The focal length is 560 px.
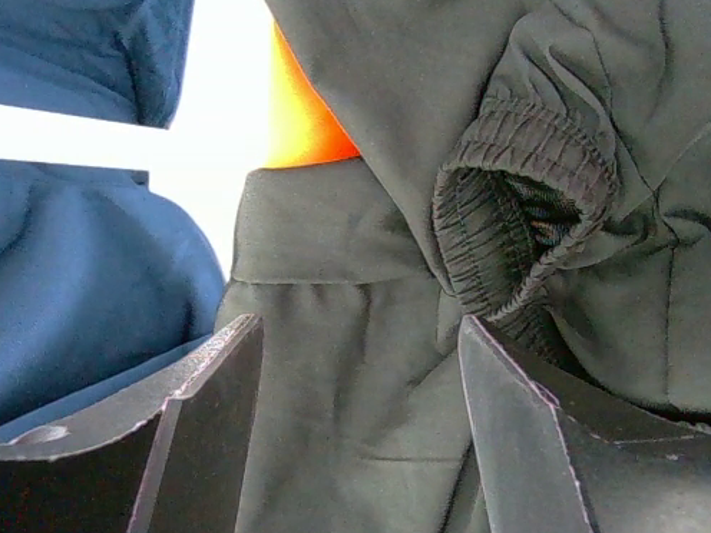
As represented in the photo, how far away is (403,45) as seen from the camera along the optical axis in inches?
8.11

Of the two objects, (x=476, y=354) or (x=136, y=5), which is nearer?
(x=476, y=354)

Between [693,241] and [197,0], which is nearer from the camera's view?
[693,241]

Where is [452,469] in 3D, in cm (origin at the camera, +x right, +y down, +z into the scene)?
(4.1, 8.5, 23.5)

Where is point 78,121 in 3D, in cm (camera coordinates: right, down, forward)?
(-13.6, -7.1, 27.4)

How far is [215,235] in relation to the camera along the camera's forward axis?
1.507 ft

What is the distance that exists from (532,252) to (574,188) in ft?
0.223

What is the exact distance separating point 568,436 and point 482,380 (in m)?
0.051

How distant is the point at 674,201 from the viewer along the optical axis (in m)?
0.213

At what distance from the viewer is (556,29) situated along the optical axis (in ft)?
0.628

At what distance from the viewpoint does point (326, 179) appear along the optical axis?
0.702 ft

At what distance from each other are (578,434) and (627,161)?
16.5 centimetres

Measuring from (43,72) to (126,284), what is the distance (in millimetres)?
170

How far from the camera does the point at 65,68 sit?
1.436 feet

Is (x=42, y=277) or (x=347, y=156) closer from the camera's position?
(x=347, y=156)

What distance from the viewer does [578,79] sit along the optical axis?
18.9 centimetres

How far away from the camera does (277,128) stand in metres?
0.212

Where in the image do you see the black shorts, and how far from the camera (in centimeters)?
[589,76], 19.5 centimeters
